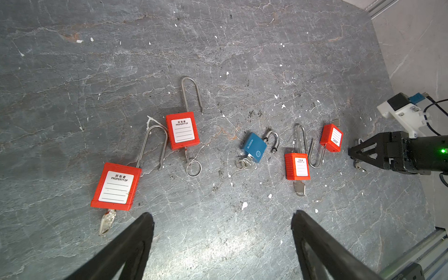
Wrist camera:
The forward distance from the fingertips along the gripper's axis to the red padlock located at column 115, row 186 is 0.073 m.
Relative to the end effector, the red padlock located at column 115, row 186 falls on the left.
